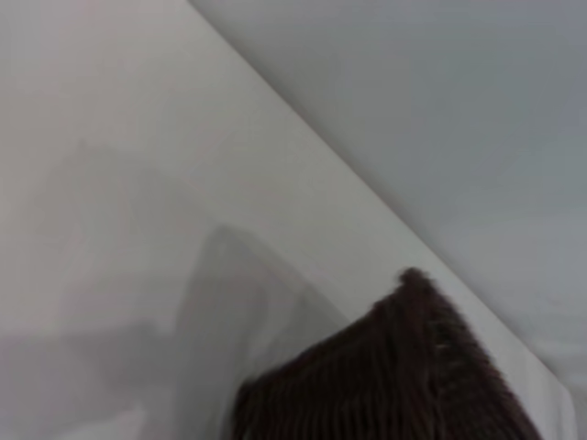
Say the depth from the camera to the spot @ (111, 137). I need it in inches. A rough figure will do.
12

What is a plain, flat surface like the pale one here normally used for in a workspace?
Putting things on

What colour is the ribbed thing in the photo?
It is dark brown.

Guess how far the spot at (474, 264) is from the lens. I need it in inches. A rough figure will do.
22

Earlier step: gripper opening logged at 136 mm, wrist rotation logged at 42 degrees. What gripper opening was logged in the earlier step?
136 mm

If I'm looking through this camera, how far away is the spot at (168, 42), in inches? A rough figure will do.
15

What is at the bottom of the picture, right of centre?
Something dark and ribbed with a raised corner

